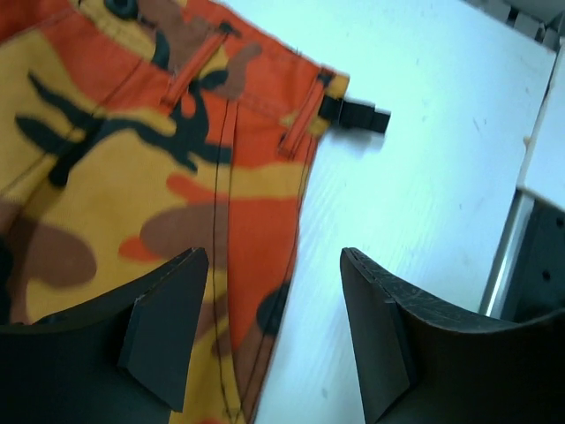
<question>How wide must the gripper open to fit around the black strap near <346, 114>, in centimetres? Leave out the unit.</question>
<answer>1.4</answer>
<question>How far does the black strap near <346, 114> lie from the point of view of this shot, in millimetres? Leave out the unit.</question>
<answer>212</answer>
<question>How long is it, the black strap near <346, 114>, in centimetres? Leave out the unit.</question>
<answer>4.4</answer>
